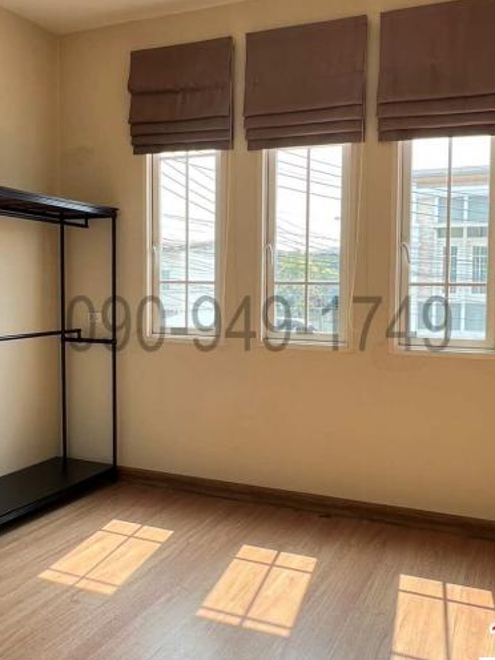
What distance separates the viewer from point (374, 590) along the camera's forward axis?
8.58 ft

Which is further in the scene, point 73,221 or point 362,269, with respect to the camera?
point 73,221

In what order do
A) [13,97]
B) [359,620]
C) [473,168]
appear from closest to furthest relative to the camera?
[359,620], [473,168], [13,97]

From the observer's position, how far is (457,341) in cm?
321

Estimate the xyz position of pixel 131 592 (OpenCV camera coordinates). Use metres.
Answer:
(-0.48, 1.09, 2.60)

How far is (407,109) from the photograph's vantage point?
10.3 feet

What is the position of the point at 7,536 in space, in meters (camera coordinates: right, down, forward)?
(-1.22, 1.05, 3.17)

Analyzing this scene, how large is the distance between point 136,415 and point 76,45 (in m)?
2.42

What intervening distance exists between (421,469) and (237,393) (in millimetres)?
1124

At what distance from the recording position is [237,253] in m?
3.62

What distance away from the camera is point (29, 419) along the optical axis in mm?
3979

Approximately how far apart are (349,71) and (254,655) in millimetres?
2787

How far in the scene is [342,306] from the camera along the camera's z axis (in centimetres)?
343

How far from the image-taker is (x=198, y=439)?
12.5 feet

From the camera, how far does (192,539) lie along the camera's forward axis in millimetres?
3130

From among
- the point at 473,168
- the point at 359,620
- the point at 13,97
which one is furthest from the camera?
the point at 13,97

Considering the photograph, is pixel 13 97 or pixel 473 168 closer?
pixel 473 168

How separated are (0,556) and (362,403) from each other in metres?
1.96

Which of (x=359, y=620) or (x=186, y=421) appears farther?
(x=186, y=421)

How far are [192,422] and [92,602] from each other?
1.43 metres

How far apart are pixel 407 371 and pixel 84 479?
2005 millimetres

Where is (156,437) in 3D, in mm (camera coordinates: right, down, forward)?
(-576, 678, 3933)

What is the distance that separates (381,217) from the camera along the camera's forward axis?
3.28m
